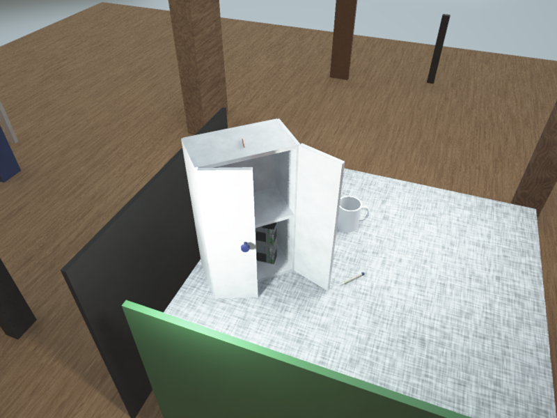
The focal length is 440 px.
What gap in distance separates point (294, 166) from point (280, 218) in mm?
180

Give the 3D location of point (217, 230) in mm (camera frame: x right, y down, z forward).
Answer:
(-173, 62, 1256)

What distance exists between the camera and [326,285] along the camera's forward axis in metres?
1.466

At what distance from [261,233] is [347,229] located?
38.4cm

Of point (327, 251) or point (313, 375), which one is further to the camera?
point (327, 251)

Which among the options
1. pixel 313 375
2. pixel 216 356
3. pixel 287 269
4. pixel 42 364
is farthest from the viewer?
pixel 42 364

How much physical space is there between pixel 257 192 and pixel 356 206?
44.5 cm

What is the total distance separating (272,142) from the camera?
1.221 m

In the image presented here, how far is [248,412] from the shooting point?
1.328 m

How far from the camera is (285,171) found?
1.352 metres

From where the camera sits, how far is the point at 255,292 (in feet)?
4.725

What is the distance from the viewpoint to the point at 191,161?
45.56 inches

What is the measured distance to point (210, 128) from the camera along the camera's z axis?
1958 millimetres

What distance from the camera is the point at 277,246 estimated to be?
1.620 meters

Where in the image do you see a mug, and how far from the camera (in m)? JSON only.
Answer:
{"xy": [350, 217], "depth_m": 1.647}

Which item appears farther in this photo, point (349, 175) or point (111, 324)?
point (349, 175)

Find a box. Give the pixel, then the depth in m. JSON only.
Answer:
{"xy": [267, 243], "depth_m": 1.496}

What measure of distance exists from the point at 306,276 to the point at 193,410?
1.920 feet

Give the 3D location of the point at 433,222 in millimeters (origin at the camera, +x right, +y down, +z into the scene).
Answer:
(608, 53, 1739)
